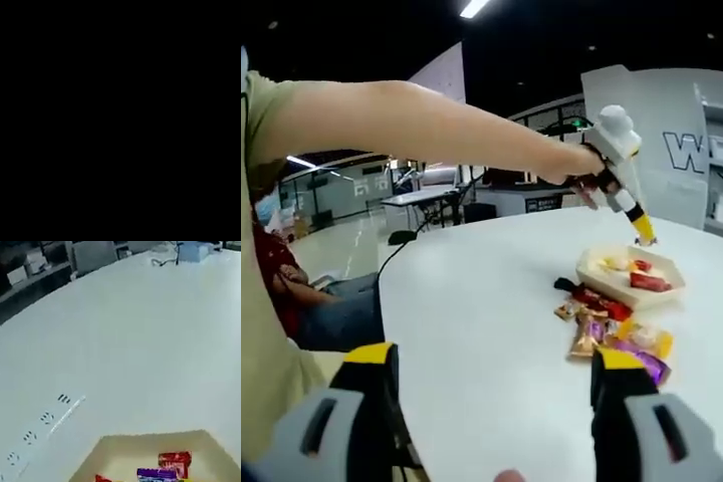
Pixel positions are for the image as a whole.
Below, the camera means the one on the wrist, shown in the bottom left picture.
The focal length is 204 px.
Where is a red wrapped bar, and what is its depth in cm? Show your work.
Pixel: (175, 463)
Opposite edges: (158, 465), (189, 465)
Size in pixels = 189 − 158 = 31 px
Real size ≈ 3.3 cm
Depth = focal length × real size ÷ size in pixels = 204 × 3.3 ÷ 31 = 21.7 cm
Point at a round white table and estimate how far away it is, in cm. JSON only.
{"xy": [165, 343], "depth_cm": 37.3}
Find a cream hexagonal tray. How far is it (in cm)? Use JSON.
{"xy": [223, 460], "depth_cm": 18.8}
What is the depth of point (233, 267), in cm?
78.3
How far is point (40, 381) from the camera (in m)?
0.339
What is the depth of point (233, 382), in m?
0.292
